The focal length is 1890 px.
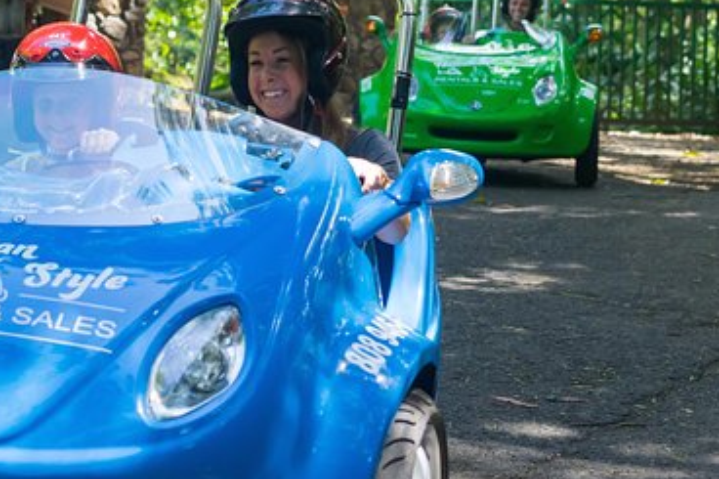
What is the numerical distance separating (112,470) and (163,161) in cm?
98

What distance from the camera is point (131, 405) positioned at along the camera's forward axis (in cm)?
330

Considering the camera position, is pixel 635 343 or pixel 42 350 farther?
pixel 635 343

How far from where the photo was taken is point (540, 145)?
13050mm

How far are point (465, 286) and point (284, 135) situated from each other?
436 cm

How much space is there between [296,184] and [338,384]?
55cm

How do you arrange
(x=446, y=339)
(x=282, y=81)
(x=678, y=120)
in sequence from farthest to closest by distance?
(x=678, y=120), (x=446, y=339), (x=282, y=81)

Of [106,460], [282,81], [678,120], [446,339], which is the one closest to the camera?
[106,460]

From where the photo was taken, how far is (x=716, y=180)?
14215 mm

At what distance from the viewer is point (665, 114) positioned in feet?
72.7

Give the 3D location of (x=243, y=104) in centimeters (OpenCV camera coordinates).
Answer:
(-33, -38, 532)

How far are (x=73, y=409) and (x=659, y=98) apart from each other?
758 inches

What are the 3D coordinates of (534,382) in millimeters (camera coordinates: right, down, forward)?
(602, 491, 6578)

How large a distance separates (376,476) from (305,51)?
1773mm

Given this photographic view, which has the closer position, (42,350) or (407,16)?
(42,350)

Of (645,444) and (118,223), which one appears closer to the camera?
(118,223)

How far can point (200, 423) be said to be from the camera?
330cm

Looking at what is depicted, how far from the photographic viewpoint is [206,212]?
3.79 meters

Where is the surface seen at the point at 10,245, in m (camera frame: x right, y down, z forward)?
(-0.67, 0.01, 3.63)

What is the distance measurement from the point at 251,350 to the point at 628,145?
49.5ft

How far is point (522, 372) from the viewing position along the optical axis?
673cm

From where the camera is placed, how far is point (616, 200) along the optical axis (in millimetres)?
12361

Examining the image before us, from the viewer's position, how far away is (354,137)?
5.22 m
